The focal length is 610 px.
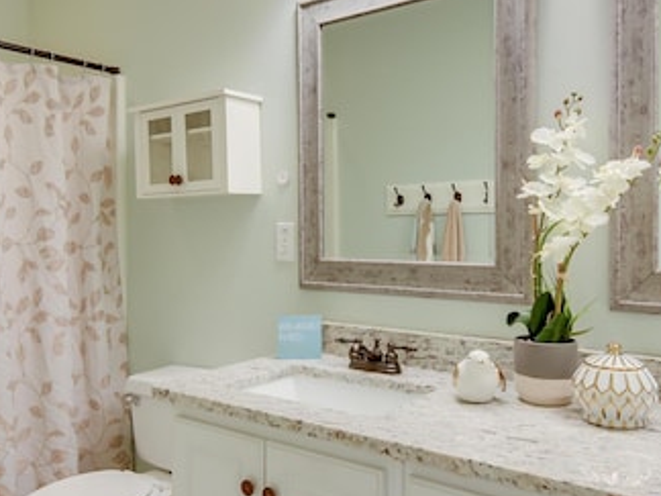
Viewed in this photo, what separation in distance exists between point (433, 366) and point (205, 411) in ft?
2.05

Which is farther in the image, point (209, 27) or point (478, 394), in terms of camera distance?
point (209, 27)

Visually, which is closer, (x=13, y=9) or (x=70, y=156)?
(x=70, y=156)

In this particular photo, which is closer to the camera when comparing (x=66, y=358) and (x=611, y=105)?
(x=611, y=105)

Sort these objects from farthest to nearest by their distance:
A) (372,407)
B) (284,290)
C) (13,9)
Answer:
(13,9)
(284,290)
(372,407)

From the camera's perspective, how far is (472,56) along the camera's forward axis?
5.35 feet

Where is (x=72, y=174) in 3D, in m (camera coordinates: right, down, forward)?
(-1.00, -0.29, 2.37)

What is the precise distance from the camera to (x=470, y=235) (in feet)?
5.45

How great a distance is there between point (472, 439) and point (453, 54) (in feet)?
3.43

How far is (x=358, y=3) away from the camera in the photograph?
182 centimetres

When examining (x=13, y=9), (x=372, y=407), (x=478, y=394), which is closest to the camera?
(x=478, y=394)

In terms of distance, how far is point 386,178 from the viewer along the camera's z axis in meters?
1.81

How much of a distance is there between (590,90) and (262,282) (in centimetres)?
120

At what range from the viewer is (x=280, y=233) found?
2061mm

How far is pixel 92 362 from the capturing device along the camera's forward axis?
7.96 ft

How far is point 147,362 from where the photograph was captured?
2.52m

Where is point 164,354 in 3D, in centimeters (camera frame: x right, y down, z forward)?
(-67, 42, 246)

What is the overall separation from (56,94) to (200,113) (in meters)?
0.63

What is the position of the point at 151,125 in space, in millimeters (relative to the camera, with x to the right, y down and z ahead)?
(-666, -458, 2275)

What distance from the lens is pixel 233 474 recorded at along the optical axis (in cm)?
139

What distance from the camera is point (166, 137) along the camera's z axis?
7.31 feet

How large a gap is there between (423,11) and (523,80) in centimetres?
38

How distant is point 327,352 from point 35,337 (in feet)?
3.68
